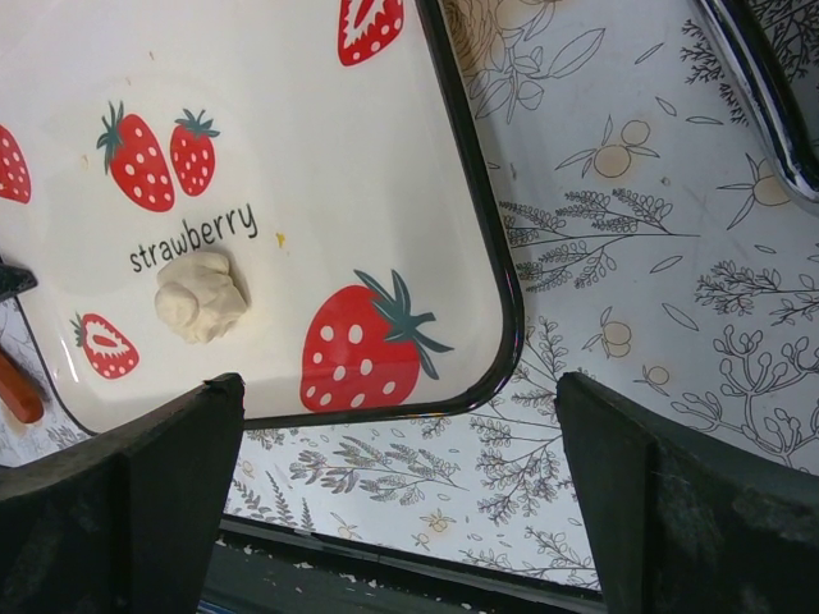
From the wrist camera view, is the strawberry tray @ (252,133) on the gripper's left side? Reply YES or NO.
YES
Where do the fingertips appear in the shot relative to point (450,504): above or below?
above
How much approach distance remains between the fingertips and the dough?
~9.2 centimetres
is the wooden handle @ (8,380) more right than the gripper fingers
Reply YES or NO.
NO
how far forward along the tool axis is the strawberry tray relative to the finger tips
~14.2 centimetres
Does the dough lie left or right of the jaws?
left
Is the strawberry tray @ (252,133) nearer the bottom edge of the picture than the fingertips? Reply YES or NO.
NO
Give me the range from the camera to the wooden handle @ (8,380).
~43.3 centimetres
